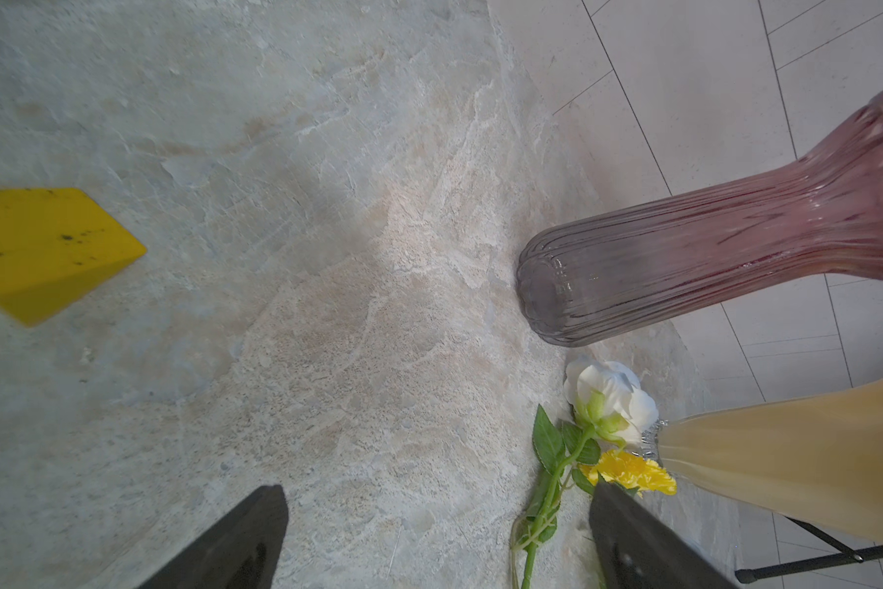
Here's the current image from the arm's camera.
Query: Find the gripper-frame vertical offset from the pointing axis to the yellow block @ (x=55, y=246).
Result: up 5.8 cm
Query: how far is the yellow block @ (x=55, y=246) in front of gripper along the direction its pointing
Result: 3.7 cm
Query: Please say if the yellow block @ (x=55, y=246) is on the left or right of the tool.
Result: left
